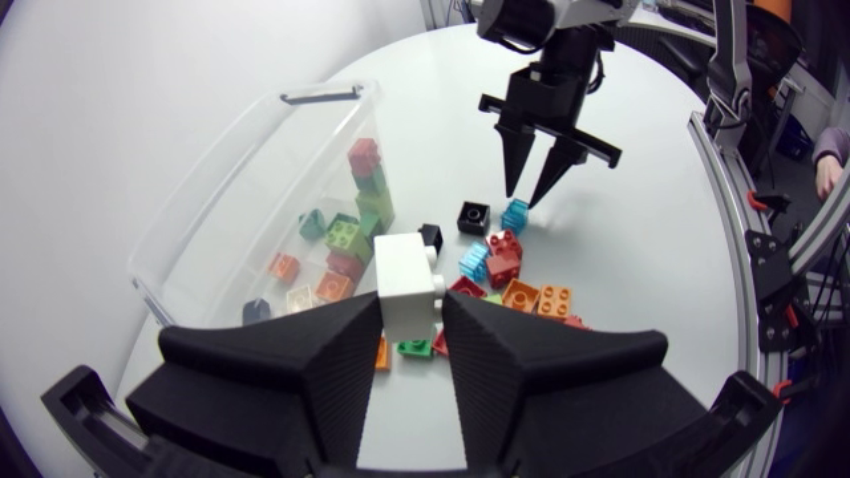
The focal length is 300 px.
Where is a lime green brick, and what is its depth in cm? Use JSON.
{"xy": [347, 240], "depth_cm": 29.6}
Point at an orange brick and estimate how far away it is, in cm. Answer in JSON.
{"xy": [521, 294], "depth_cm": 26.8}
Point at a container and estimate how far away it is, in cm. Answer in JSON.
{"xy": [253, 252], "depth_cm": 16.6}
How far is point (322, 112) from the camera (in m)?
0.33
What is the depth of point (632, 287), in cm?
25.5
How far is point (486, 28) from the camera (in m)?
0.22
